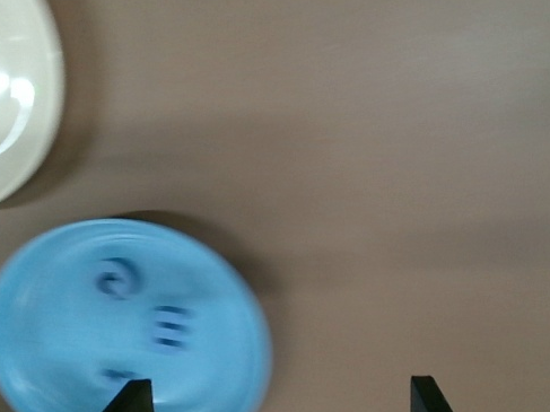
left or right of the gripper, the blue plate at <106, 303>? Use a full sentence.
The blue plate at <106, 303> lies to the gripper's left.
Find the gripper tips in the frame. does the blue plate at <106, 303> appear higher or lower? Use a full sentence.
The blue plate at <106, 303> is higher in the frame.
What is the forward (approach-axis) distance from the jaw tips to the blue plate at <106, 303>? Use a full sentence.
In the gripper's forward direction, the gap from the tips to the blue plate at <106, 303> measures 15.6 cm.
